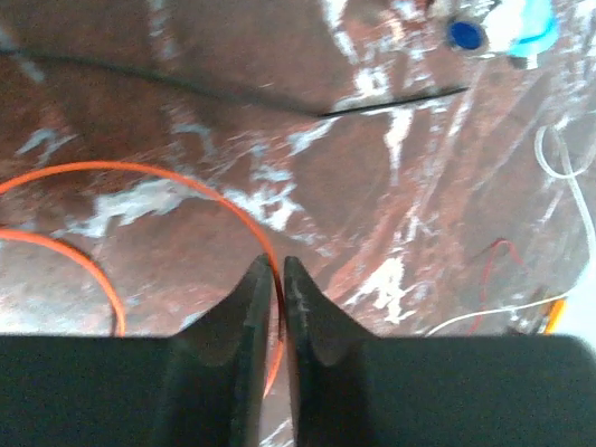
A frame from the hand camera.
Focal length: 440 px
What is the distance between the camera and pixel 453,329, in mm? 403 millimetres
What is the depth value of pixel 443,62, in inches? 8.6 inches
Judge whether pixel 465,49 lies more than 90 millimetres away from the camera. Yes
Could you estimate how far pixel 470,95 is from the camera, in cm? 25.0 centimetres
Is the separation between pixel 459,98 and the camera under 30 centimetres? Yes
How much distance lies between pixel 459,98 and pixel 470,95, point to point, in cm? 1.2 centimetres
